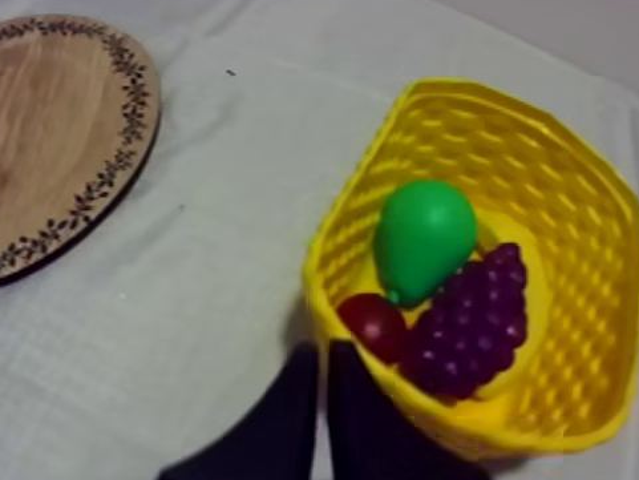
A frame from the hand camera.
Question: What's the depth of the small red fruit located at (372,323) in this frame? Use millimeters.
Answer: I'd say 284 mm.

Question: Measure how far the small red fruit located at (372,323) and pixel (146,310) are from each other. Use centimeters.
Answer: About 13.7 cm, straight-line.

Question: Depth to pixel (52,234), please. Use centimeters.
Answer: Pixel (52,234) sits about 30.9 cm away.

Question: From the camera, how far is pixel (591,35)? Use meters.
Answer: Close to 0.514 m.

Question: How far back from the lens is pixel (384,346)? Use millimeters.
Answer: About 280 mm.

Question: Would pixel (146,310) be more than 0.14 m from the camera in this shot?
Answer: yep

